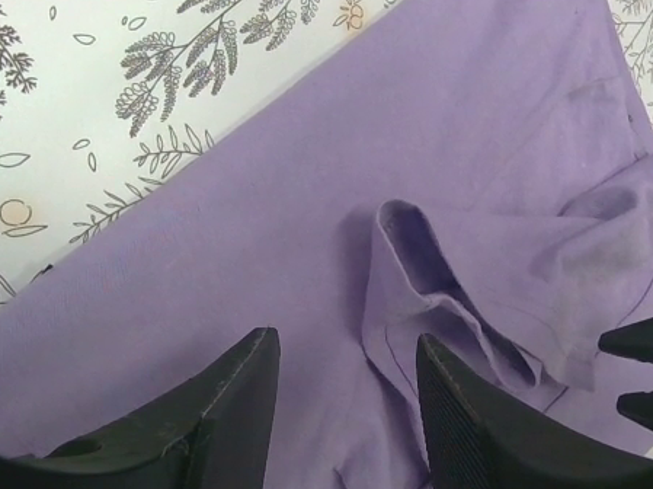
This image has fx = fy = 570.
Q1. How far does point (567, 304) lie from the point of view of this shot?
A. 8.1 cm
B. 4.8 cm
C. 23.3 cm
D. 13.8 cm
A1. C

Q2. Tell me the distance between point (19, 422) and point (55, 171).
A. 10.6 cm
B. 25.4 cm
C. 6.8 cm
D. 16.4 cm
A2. C

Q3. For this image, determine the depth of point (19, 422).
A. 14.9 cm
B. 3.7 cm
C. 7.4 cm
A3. A

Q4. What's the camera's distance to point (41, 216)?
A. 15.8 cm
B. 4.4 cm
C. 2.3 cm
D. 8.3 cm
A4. A

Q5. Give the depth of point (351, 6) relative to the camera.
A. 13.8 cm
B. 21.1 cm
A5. B

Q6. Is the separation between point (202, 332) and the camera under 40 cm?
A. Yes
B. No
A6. A

